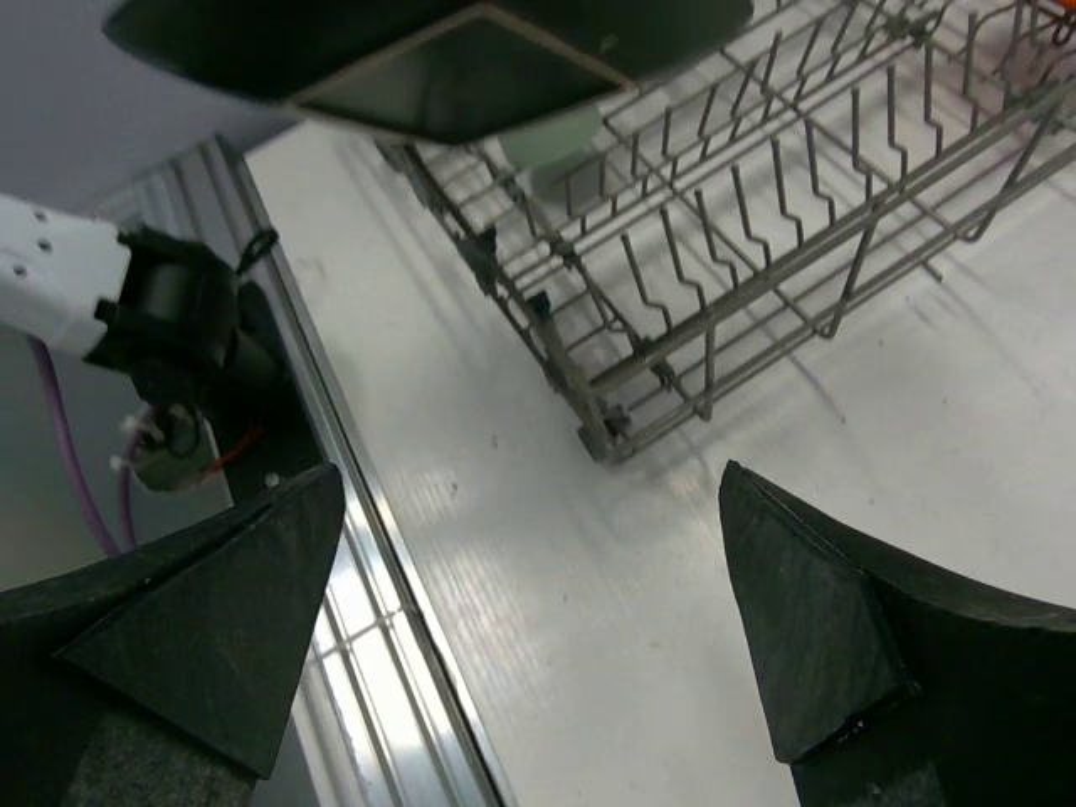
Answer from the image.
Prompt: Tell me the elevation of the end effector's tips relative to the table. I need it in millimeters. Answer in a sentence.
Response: The tips are 266 millimeters up.

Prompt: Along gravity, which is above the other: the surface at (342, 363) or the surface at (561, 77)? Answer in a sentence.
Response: The surface at (561, 77) is higher.

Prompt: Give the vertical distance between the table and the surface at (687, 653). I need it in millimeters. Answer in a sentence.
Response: It's 0 millimeters up.

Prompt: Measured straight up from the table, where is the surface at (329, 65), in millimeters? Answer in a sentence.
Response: It's 267 millimeters up.

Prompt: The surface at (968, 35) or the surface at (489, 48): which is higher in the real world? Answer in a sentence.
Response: The surface at (489, 48) is higher.

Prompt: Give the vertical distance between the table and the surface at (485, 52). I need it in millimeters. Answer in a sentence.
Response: Its height is 255 millimeters.

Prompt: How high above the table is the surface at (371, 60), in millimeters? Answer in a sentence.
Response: Its height is 264 millimeters.

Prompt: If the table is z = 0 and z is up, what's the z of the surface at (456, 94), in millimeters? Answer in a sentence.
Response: Its height is 234 millimeters.

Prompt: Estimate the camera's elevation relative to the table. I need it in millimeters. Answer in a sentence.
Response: The camera is at 406 millimeters.

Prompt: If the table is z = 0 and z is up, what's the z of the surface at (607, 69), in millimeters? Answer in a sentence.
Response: Its height is 233 millimeters.

